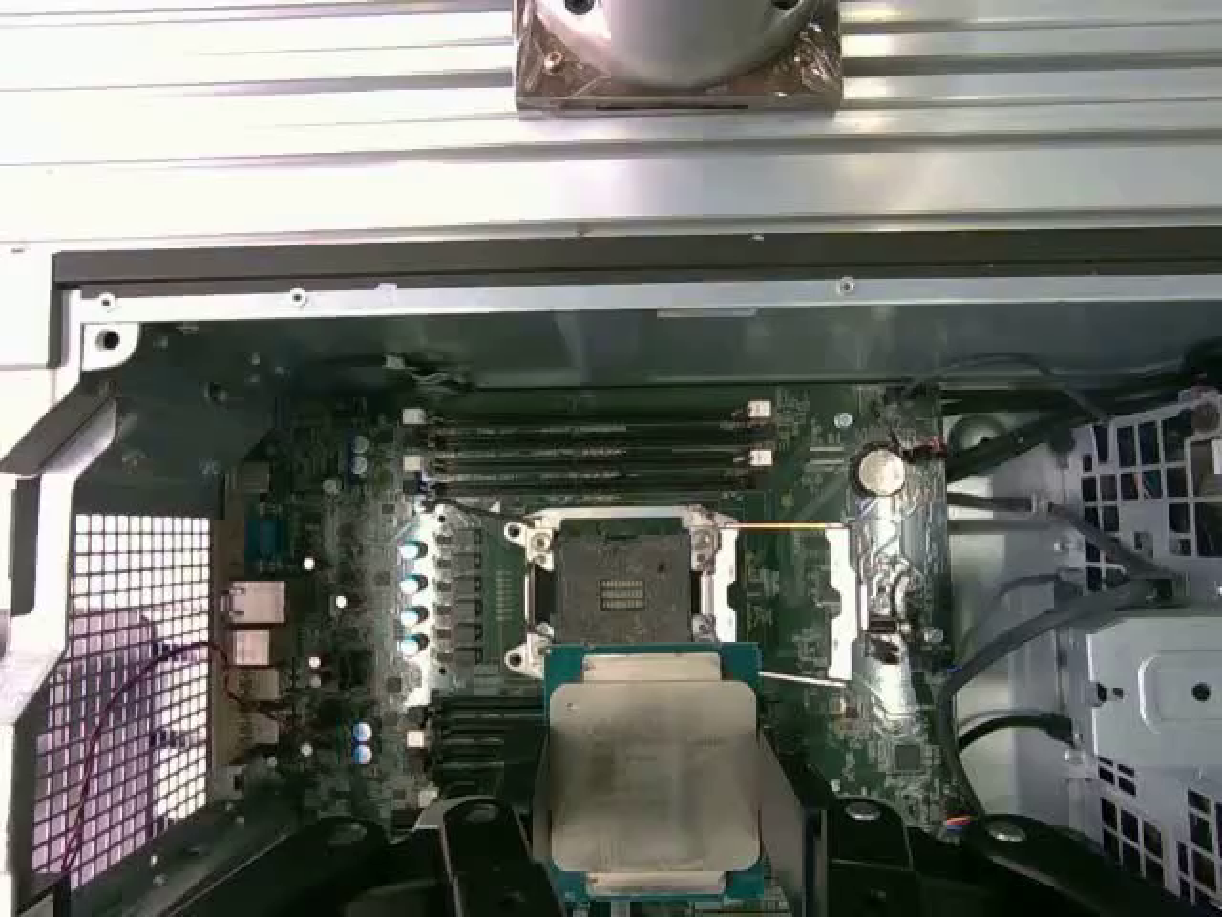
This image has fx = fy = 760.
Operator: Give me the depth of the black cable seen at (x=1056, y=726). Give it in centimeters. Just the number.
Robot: 32.7
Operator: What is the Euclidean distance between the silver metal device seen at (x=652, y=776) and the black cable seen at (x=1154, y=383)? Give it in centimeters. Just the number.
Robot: 28.4
